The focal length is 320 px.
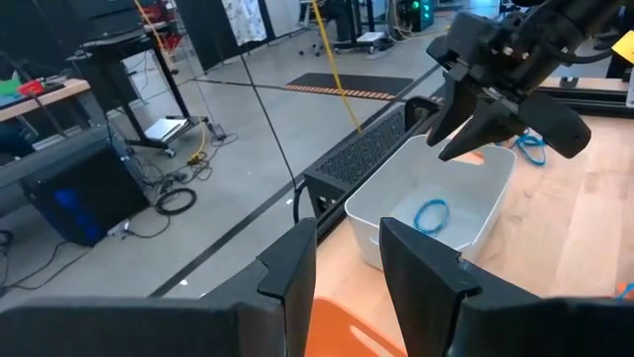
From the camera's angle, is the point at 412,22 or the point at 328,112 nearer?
the point at 328,112

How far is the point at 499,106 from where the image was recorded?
0.287 metres

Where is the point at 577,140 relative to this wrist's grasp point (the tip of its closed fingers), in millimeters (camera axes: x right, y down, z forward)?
(197, -52, 146)

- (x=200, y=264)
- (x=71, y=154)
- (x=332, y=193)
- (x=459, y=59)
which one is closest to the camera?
(x=459, y=59)

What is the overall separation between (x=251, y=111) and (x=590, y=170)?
3.197 metres

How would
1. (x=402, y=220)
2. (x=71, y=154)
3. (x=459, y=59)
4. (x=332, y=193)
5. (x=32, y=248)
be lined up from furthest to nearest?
(x=32, y=248) > (x=71, y=154) > (x=332, y=193) > (x=402, y=220) > (x=459, y=59)

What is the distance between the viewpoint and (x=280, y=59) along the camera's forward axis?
15.651 feet

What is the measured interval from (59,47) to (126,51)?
3.152 feet

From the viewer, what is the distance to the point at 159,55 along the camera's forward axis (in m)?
2.819

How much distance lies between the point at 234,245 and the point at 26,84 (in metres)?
1.681

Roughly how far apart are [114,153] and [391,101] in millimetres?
2179

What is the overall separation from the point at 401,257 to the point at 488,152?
0.381 meters

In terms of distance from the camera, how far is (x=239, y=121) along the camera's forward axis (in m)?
3.222

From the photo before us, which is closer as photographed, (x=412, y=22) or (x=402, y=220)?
(x=402, y=220)

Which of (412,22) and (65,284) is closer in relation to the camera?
(65,284)

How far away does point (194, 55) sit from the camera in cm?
475.3

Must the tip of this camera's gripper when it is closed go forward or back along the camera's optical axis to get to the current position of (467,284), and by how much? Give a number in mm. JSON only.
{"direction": "back", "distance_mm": 47}

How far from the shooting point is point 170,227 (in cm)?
201.4

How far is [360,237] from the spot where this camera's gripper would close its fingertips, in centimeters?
26.3

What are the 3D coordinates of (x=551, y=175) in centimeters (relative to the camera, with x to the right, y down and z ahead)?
(33.2, -1.0, 45.6)

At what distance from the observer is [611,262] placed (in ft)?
1.089

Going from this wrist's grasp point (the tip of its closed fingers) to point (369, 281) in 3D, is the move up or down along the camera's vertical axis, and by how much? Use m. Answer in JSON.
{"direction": "down", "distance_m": 0.097}

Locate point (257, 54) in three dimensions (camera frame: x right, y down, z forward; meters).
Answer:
(-1.064, -2.171, 5.449)

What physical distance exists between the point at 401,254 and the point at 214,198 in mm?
2223

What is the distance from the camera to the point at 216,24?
4803mm

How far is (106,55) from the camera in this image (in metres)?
2.517

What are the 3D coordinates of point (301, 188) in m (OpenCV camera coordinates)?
(-0.073, 0.029, 1.314)
